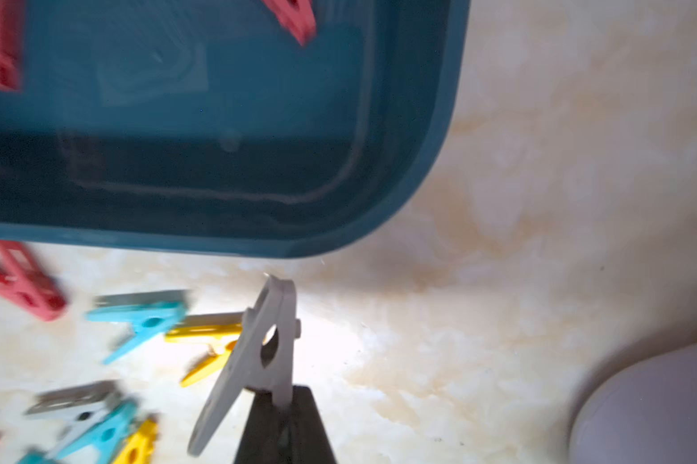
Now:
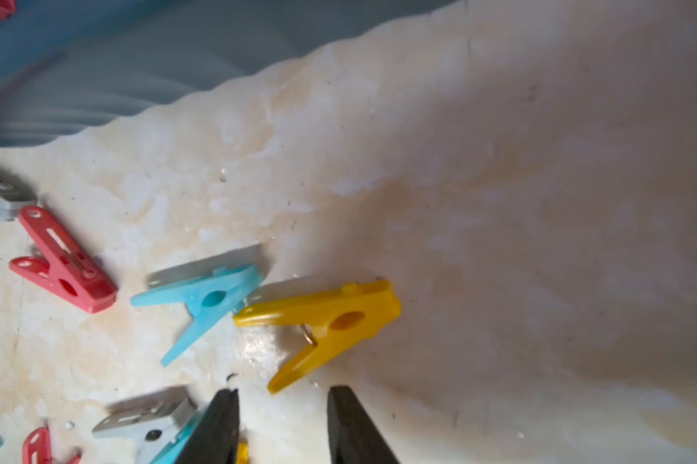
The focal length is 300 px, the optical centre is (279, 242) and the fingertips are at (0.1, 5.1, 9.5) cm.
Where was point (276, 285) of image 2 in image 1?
[196, 316]
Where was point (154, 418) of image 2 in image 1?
[87, 403]
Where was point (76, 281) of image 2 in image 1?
[37, 295]
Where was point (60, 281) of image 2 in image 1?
[20, 293]
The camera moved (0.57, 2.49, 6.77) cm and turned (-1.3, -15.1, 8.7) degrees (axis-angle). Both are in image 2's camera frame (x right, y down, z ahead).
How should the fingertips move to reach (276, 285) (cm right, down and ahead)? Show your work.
In image 1: (196, 316)
Lens distortion: small, but non-square pixels can throw off triangulation
Depth ≈ 11.2 cm
Right of the camera = (x - centre x) * depth / focal length = (276 - 279) * 11.2 / 300 = -0.1 cm
Down from the camera = (y - centre y) * depth / focal length = (285 - 242) * 11.2 / 300 = 1.6 cm
From the fingertips = (right, down, depth) - fingertips = (-0.1, 1.6, 11.2) - (0.1, 5.1, 9.5) = (-0.2, -3.5, 1.7) cm
Between the fingers? no
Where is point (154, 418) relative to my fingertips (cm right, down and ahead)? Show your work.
In image 1: (87, 403)
Lens distortion: small
With the camera's turn undone = (87, 403) rotated by (1.3, 15.1, -8.7) degrees = (207, 396)
Shift in x = 207 - 154 = 53 px
Pixels from centre = 207 - 279 = -72 px
Depth = (focal length * move right - pixels from centre * move ahead) / shift = (300 * 0.57 - (-72) * 6.77) / 53 = (171 - (-487.44)) / 53 = 658.44 / 53 = 12.4 cm
Right of the camera ≈ -5.2 cm
Down from the camera ≈ 6.8 cm
From the fingertips = (right, down, depth) - fingertips = (-5.2, 6.8, 12.4) - (0.1, 5.1, 9.5) = (-5.3, 1.7, 2.9) cm
Between the fingers? no
